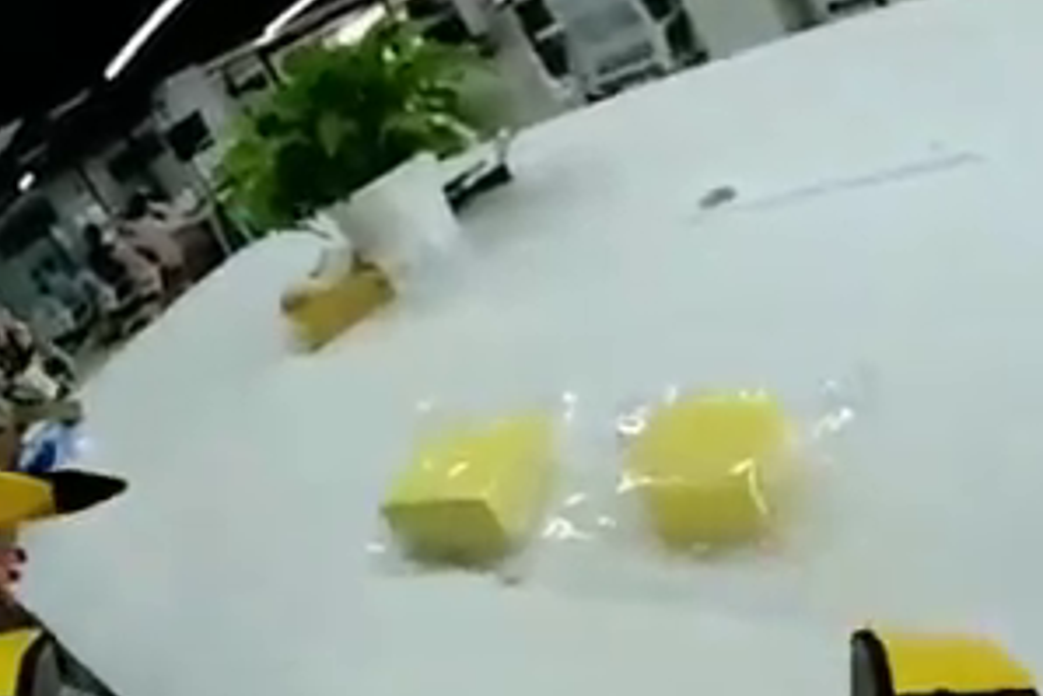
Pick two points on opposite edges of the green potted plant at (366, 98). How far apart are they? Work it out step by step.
Real span ≈ 28.1 cm
Edges: (321, 219), (396, 19)
Apparent span = √((396 − 321)² + (219 − 19)²) = 214 px
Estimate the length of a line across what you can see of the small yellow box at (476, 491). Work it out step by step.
Real span ≈ 9.1 cm
Edges: (393, 491), (547, 491)
Apparent span = 547 − 393 = 154 px
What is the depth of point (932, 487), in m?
0.267
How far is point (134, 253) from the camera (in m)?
5.305
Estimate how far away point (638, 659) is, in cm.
28.6
